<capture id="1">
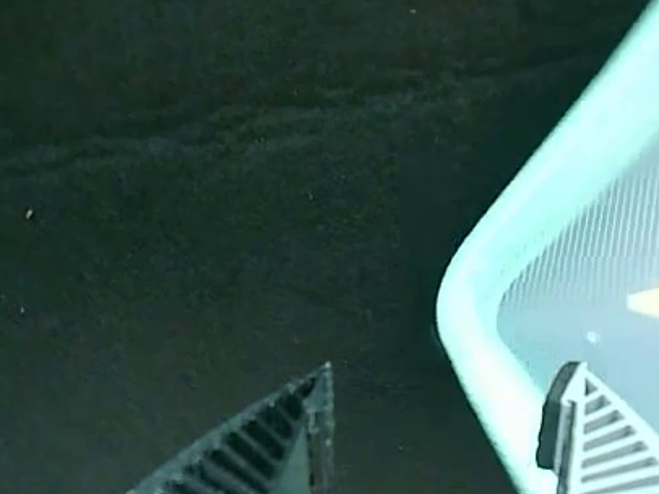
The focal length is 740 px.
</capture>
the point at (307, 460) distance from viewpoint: 0.121 metres.
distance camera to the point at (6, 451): 0.220 metres.
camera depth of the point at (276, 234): 0.204 metres.
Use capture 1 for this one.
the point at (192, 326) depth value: 0.209 metres.
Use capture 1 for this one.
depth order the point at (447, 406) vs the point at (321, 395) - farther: The point at (447, 406).
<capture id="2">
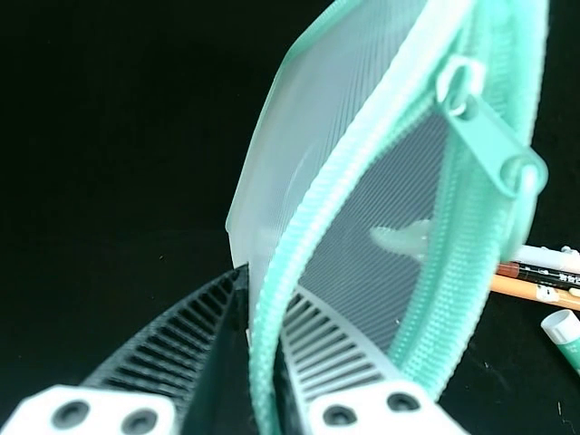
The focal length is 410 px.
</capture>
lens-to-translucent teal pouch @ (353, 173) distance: 0.086 metres.
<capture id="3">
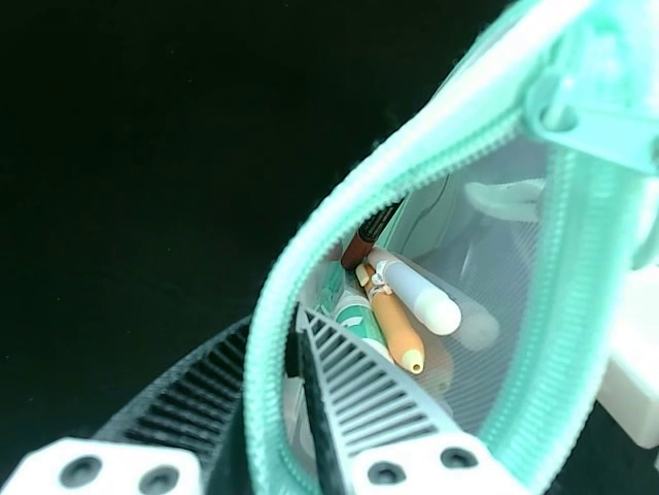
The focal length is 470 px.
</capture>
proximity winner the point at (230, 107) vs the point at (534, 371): The point at (534, 371).
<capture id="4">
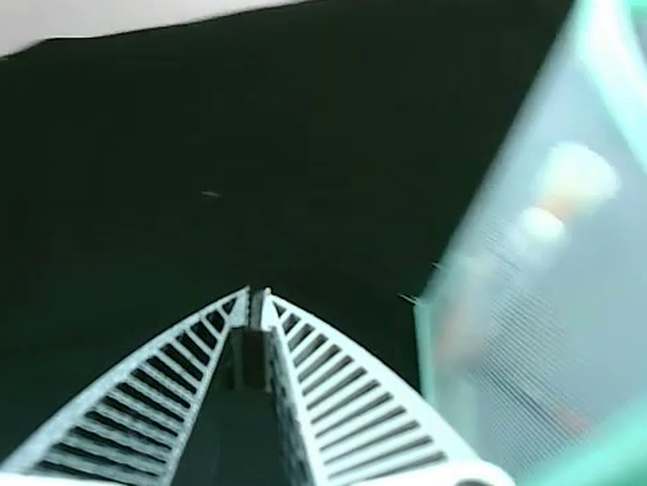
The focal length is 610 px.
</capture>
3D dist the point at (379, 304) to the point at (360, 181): 0.080 metres.
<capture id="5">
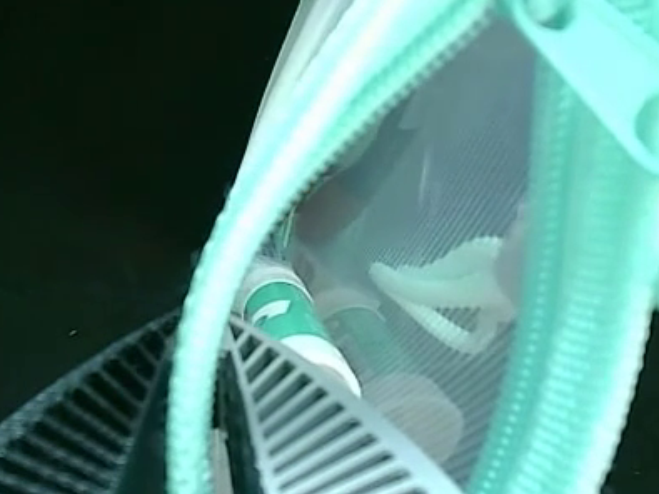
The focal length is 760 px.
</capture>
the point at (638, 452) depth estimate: 0.260 metres.
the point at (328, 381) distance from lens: 0.107 metres.
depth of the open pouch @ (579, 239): 0.108 metres.
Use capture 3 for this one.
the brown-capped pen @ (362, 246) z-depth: 0.239 metres.
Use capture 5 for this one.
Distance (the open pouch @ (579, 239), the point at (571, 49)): 0.028 metres.
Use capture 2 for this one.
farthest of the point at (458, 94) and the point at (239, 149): The point at (239, 149).
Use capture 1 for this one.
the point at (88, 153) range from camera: 0.207 metres.
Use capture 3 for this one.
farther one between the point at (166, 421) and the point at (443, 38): The point at (443, 38).
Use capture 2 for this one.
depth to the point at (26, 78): 0.271 metres.
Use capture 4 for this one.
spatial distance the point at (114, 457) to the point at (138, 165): 0.316 metres.
